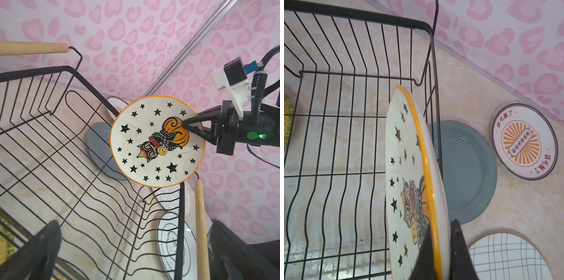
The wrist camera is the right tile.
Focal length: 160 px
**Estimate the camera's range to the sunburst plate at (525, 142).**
approximately 16.0 inches

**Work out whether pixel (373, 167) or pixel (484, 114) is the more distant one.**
pixel (484, 114)

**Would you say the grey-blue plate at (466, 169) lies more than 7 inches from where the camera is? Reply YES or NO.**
YES

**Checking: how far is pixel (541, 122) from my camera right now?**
approximately 16.4 inches

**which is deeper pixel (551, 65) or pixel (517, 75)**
pixel (517, 75)

